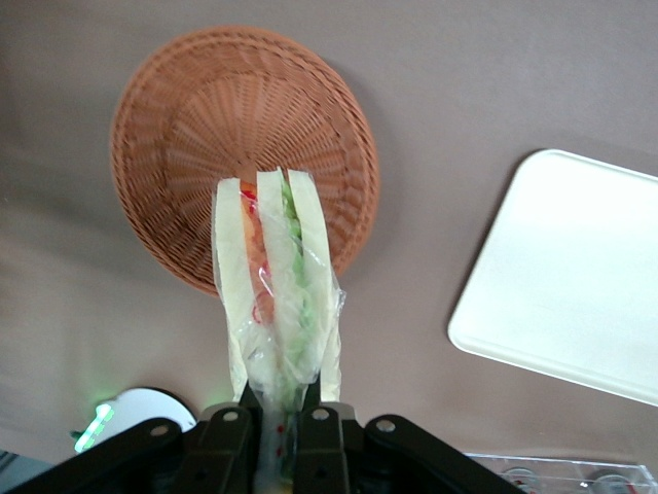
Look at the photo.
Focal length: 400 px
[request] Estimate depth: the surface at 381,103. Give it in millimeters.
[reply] 428 mm
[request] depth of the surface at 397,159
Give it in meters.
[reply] 0.448 m
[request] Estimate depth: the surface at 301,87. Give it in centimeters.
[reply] 42.0 cm
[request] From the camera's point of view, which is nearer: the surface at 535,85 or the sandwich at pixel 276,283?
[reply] the sandwich at pixel 276,283
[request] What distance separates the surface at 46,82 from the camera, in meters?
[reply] 0.465 m
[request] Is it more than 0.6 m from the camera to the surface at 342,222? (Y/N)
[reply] N
